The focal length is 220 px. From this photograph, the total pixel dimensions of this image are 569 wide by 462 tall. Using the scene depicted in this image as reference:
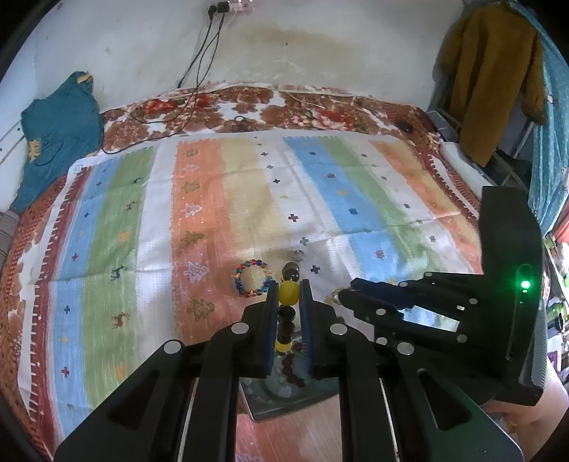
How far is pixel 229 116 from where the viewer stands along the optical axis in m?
0.66

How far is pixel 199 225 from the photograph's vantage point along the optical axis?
1.236 feet

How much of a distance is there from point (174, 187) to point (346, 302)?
419 millimetres

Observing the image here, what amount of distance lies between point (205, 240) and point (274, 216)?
0.446 ft

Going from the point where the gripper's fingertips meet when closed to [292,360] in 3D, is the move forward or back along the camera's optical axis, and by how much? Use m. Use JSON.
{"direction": "forward", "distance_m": 0.125}

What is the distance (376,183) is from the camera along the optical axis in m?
0.56

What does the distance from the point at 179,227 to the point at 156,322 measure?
17.8cm

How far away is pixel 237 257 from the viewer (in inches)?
13.84

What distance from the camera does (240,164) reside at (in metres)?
0.51

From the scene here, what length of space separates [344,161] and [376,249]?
1.013 feet

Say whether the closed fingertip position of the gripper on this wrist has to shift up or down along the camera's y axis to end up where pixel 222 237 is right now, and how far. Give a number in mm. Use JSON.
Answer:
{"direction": "up", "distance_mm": 29}

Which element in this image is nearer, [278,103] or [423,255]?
[423,255]

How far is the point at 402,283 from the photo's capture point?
0.16 meters

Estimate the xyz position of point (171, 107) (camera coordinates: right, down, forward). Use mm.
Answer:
(-447, -486, 641)

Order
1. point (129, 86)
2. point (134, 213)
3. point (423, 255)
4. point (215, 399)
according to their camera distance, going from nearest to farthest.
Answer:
1. point (215, 399)
2. point (134, 213)
3. point (423, 255)
4. point (129, 86)

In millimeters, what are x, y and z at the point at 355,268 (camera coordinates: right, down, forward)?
(119, 59, 370)

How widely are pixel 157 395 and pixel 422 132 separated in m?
1.19

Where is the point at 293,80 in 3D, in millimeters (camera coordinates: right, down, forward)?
(22, -673, 783)

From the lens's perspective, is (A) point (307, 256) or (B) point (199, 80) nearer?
(A) point (307, 256)

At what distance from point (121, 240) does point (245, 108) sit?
0.62 meters

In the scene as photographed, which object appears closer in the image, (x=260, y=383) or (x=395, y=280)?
(x=260, y=383)

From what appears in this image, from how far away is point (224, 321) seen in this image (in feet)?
0.93

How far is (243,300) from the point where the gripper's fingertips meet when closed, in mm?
201

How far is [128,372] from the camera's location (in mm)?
194

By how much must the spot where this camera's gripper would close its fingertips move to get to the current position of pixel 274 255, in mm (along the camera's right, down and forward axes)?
(-24, 0, 233)

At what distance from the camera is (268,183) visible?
18.66 inches

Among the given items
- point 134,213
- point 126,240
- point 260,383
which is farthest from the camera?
point 134,213
